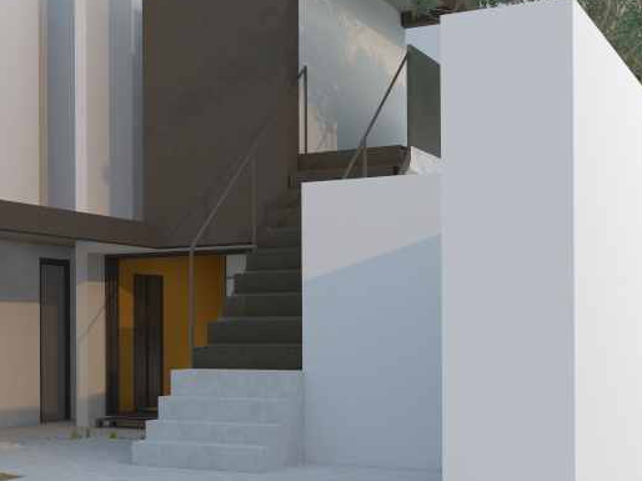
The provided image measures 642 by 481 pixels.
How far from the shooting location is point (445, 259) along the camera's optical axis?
4232mm

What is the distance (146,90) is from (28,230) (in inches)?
110

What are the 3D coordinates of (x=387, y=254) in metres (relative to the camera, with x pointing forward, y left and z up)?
(8.62, -0.51, -0.11)

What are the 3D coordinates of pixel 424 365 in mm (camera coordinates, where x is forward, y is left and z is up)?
(8434, -779, -951)

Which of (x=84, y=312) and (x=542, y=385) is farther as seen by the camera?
(x=84, y=312)

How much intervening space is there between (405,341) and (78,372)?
18.0 ft

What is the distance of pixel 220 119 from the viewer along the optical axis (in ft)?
38.6

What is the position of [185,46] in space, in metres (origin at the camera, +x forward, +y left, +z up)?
(11.99, 1.47, 2.08)

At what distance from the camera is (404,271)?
8551 millimetres

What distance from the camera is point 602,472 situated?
447cm

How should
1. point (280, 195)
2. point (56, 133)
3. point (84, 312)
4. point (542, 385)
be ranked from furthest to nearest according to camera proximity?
point (56, 133) → point (84, 312) → point (280, 195) → point (542, 385)

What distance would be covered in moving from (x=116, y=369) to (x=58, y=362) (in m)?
0.92

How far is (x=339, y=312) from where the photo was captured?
28.7 feet

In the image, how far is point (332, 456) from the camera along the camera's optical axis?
8669mm

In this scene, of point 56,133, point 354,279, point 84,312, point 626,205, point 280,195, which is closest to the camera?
point 626,205

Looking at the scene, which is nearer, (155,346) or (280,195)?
(280,195)

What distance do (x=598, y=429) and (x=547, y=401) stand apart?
0.50 metres

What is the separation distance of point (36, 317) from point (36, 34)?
3.44m

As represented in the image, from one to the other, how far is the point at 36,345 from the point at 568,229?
33.0ft

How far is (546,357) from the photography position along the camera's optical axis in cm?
405

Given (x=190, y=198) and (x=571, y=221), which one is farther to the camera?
(x=190, y=198)

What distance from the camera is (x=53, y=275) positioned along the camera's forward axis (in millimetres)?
13495
